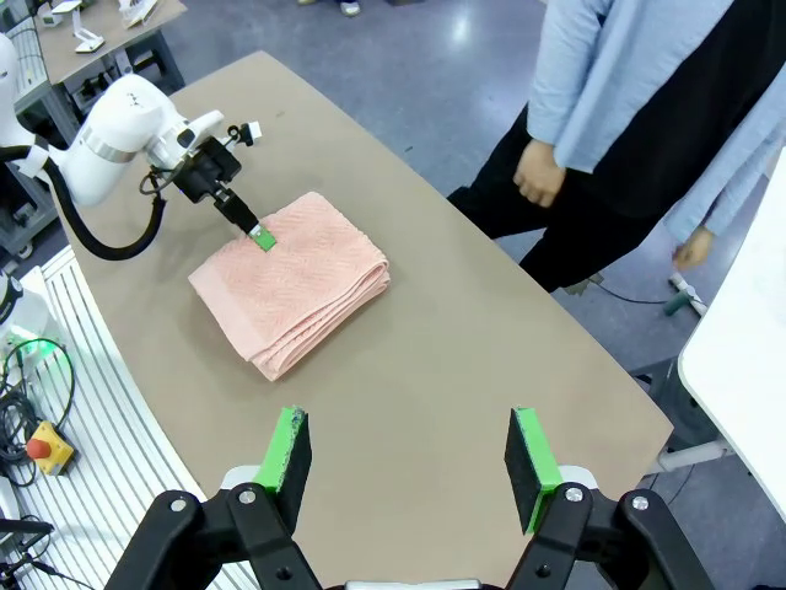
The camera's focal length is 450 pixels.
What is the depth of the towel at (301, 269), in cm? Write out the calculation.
True size ~ 24.5 cm
Endpoints: (225, 333), (354, 226)
Size in pixels = sqrt((354 - 225)**2 + (333 - 226)**2) = 168 px
Depth = focal length * true size / size in pixels = 450 * 24.5 / 168 = 65.6 cm
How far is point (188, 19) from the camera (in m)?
2.427
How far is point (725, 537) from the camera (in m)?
1.276
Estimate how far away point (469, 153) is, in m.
1.987
